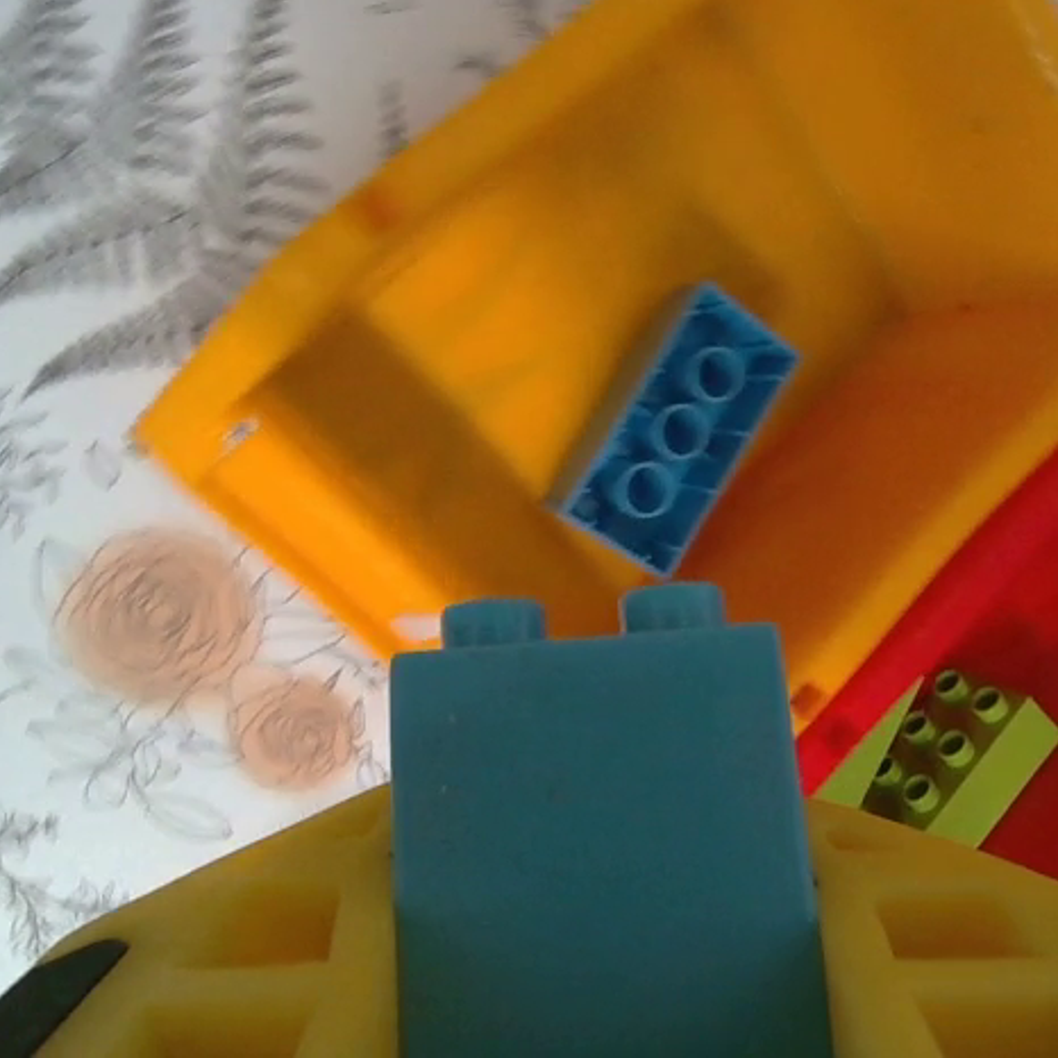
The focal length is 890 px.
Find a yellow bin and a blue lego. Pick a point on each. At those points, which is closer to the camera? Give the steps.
Yellow bin: pixel (886, 155), depth: about 20.8 cm
Blue lego: pixel (602, 859), depth: about 6.5 cm
Compare the depths: 6.5 < 20.8
Closer: blue lego
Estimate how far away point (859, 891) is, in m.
0.068
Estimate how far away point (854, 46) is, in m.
0.190
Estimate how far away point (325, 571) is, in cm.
17.5
